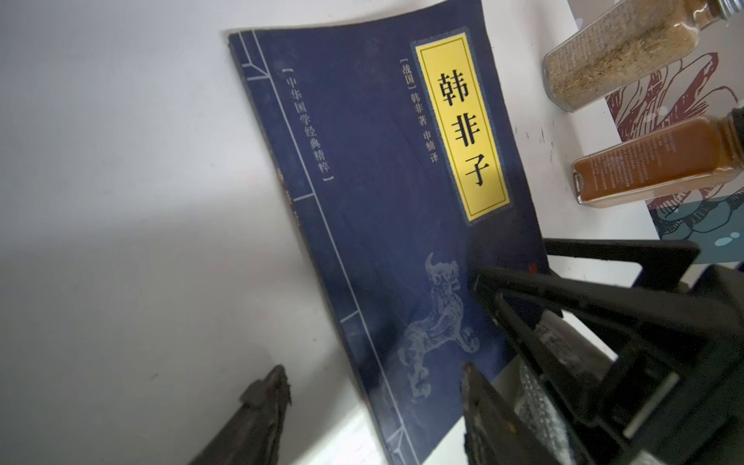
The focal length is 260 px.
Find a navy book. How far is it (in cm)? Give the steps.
Location: (378, 99)
Endpoints: (354, 24), (486, 376)
Apparent size = √((486 − 354)² + (376 − 24)²) = 376 px
Actual size ≈ 18.4 cm
Distance = focal length × actual size / apparent size = 260 × 18.4 / 376 = 12.7 cm
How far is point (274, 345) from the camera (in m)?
0.10
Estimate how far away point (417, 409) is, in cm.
12.1
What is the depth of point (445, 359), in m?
0.13
